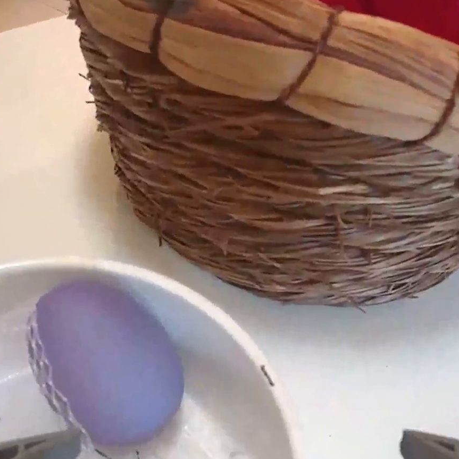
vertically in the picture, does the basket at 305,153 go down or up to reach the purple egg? Down.
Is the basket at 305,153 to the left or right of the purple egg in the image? Right.
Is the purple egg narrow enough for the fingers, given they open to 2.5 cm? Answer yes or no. No.
